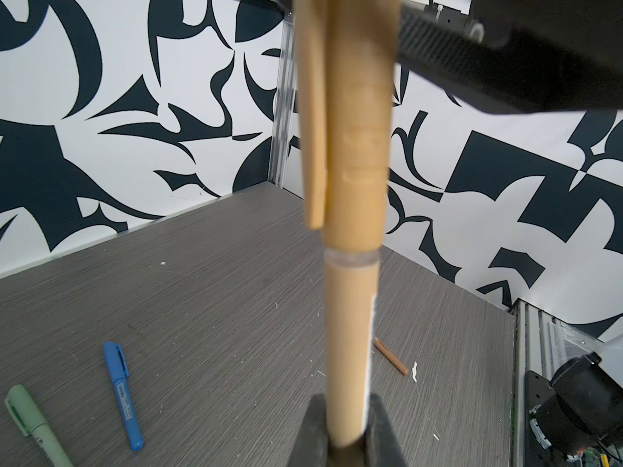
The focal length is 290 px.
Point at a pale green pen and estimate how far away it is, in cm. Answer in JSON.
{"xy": [23, 408], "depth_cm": 29.3}
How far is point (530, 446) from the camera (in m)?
0.399
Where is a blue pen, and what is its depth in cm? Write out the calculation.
Position in the image: (115, 358)
Opposite edges: (109, 341), (140, 448)
Size in the image = √((140 - 109)² + (448 - 341)²) = 111 px
True size ≈ 13.4 cm
Depth = focal length × true size / size in the image = 290 × 13.4 / 111 = 35.0 cm
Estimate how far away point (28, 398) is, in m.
0.303
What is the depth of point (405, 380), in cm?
44.5
